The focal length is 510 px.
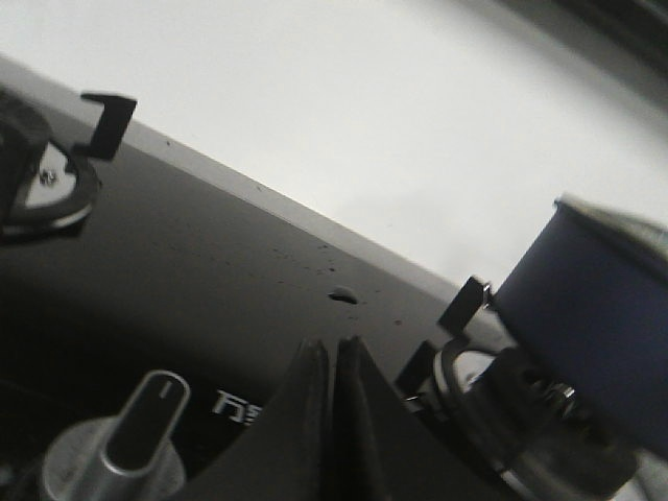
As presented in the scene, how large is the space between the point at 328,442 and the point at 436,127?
1.651 feet

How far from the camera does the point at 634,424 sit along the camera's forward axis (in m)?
0.276

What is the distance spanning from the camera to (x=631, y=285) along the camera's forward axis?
27.5cm

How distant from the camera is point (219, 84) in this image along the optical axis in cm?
52.9

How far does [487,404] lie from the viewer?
0.346m

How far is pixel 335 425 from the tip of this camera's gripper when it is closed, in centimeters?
1.6

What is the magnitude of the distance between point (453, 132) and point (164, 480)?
47.5 cm

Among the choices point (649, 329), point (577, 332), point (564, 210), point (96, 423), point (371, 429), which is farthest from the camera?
point (564, 210)

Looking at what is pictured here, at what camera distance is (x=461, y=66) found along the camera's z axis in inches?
21.10

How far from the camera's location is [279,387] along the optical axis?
8.9cm

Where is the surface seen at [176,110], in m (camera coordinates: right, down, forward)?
(-0.164, -0.124, 0.536)

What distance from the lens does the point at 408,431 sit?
7.7 cm

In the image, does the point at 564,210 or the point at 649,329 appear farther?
the point at 564,210

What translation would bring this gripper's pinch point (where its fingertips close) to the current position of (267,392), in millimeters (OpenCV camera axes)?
(-34, 50, 147)

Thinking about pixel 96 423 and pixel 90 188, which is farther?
pixel 90 188

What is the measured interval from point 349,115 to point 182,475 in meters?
0.432

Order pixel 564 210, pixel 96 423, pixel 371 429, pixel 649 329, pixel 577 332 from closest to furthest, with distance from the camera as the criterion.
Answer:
pixel 371 429 → pixel 96 423 → pixel 649 329 → pixel 577 332 → pixel 564 210

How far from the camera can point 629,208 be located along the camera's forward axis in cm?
60.3

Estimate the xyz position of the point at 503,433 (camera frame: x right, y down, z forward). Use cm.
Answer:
(10.6, 12.8, 32.6)

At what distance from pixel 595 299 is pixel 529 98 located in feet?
1.064

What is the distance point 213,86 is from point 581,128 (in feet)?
1.305

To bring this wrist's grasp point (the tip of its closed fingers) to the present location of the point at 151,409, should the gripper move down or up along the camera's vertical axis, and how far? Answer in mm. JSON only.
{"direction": "down", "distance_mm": 23}

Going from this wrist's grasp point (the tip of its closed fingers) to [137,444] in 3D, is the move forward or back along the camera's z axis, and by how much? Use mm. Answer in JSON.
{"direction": "forward", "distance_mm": 31}

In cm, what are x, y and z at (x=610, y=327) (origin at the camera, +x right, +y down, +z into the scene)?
(14.9, 5.3, 28.0)

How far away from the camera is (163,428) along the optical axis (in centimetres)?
15.6

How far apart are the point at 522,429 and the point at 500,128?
341 mm

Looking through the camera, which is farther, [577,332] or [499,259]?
[499,259]
